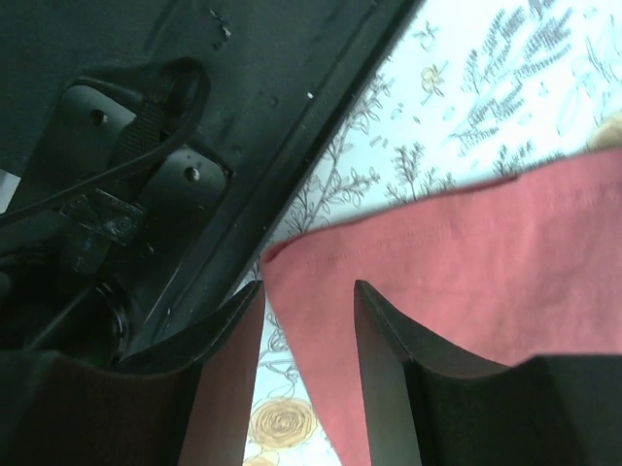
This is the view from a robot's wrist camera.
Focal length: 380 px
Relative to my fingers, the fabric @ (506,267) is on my right.
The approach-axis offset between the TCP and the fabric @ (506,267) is 3.2 cm.
